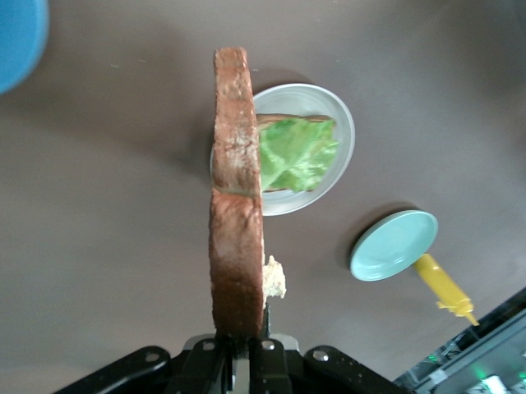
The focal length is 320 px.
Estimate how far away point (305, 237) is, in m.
0.58
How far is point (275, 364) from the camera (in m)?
0.10
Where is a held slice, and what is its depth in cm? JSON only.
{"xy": [236, 222], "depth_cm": 10.3}
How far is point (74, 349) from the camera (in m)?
0.56
